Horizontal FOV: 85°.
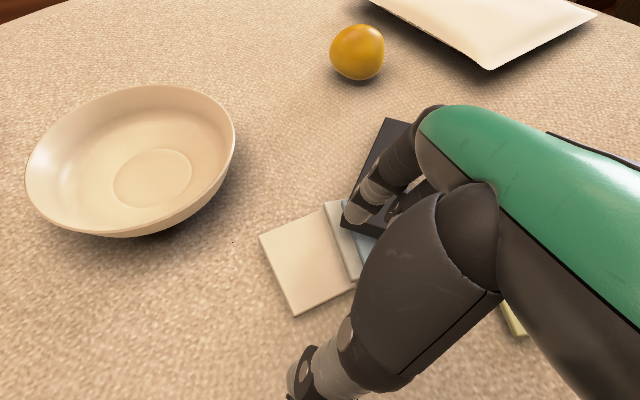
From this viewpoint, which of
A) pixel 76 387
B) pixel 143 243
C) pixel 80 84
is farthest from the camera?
pixel 80 84

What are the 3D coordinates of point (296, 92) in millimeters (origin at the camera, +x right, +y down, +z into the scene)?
(-33, -151, 488)

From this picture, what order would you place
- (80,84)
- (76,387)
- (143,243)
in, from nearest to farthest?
(76,387)
(143,243)
(80,84)

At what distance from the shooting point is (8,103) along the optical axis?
467 millimetres

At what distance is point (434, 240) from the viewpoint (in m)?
0.093

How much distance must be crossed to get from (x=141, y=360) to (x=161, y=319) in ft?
0.113

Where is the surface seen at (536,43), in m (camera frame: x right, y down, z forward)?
(0.317, -0.229, 0.509)

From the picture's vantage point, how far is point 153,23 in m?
0.586

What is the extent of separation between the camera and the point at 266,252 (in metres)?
0.337

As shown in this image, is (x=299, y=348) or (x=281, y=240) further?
(x=281, y=240)

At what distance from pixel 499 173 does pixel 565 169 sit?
0.049 feet

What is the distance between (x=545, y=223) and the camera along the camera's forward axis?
73mm

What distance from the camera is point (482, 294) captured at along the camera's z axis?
3.58 inches

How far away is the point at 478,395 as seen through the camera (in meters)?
0.277

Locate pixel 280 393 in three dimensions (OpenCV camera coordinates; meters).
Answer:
(-0.031, 0.154, 0.276)

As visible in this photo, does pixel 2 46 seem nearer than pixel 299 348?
No

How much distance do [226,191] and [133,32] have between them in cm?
37.9

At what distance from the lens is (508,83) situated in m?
0.505

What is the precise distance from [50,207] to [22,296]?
8.4cm

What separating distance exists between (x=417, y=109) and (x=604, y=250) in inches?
17.17

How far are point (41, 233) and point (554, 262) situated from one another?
1.437ft

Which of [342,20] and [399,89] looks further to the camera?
[342,20]

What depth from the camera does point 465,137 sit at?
0.112 metres
